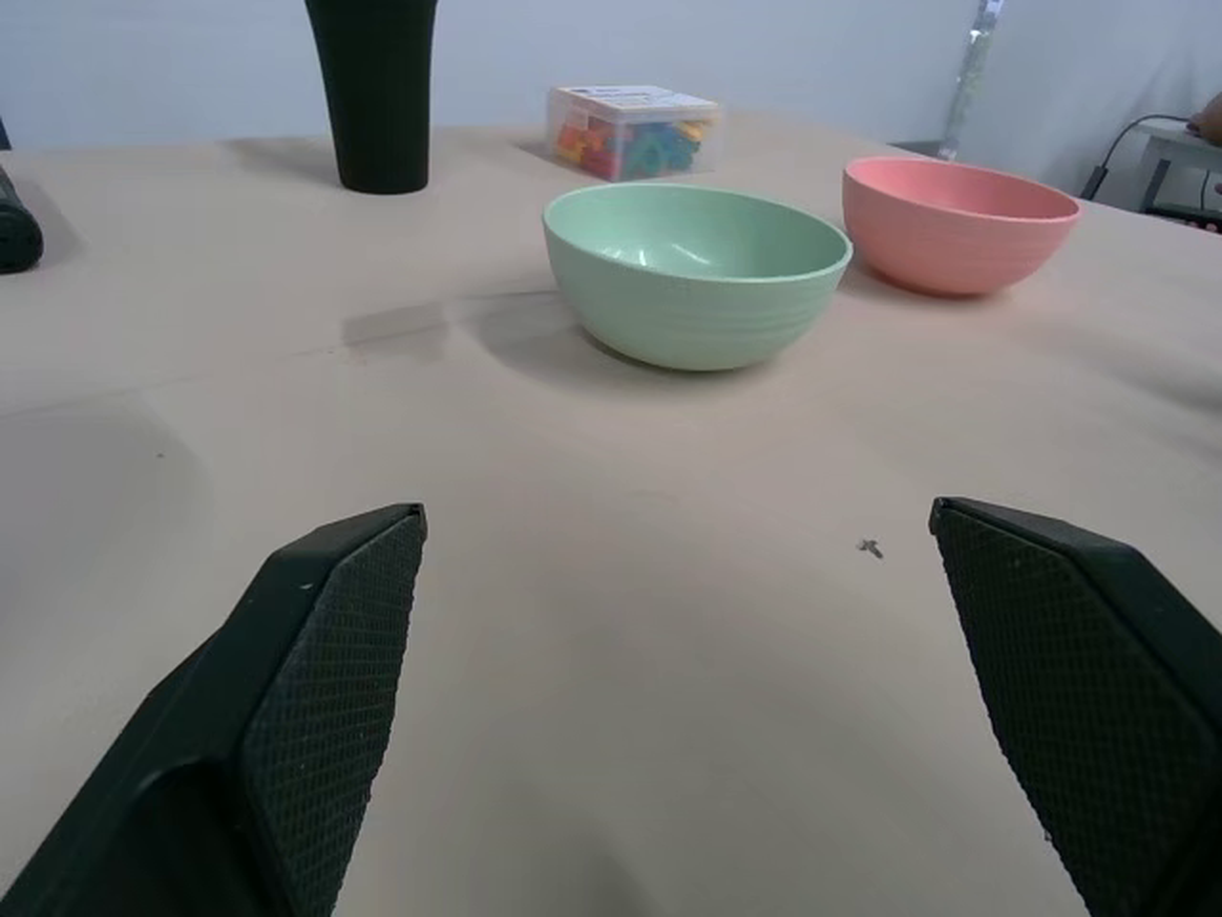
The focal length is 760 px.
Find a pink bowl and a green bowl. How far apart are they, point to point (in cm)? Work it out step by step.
Pink bowl: pixel (940, 228), depth: about 39.0 cm
Green bowl: pixel (722, 297), depth: about 27.9 cm
Offset in the image plane: about 14.2 cm
Depth offset = 39.0 - 27.9 = 11.1 cm
Straight-line distance = sqrt(offset in the image plane^2 + depth offset^2) = sqrt(14.2^2 + 11.1^2) = 18.0 cm
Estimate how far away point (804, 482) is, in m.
0.267
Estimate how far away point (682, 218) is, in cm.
38.2
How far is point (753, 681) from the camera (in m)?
0.188
